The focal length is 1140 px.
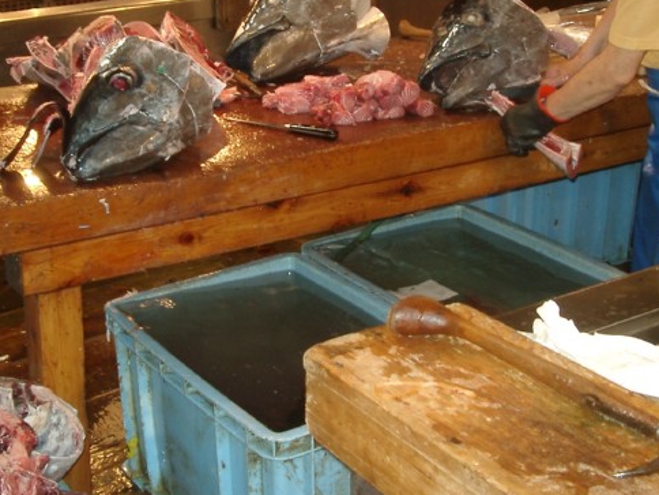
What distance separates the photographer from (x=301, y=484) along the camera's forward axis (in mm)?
2534

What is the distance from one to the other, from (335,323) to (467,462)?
1552mm

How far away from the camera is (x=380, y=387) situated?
1681mm

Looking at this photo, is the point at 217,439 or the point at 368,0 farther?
the point at 368,0

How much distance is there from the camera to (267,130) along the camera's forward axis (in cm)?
323

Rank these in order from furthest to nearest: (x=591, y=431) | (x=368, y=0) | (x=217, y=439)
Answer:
(x=368, y=0)
(x=217, y=439)
(x=591, y=431)

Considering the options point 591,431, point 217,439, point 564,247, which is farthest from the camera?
point 564,247

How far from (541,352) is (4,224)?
4.67ft

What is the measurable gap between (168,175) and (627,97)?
1608 mm

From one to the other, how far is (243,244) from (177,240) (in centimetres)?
20

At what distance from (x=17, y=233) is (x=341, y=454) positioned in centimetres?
121

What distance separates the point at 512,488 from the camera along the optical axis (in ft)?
4.74

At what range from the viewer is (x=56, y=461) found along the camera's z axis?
2.64 metres

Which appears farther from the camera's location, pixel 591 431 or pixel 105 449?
pixel 105 449

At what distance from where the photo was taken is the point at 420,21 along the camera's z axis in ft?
19.1

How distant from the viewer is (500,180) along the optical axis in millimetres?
3483

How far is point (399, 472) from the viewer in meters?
1.63

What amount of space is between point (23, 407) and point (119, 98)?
2.56 feet

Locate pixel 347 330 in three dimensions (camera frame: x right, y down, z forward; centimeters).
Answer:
(5, 22, 300)

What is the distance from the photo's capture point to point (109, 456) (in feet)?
11.4

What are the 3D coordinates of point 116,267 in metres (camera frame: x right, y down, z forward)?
(-0.54, 0.05, 2.86)

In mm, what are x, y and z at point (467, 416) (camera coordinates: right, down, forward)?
(192, 235, 1604)

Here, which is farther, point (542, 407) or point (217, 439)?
point (217, 439)
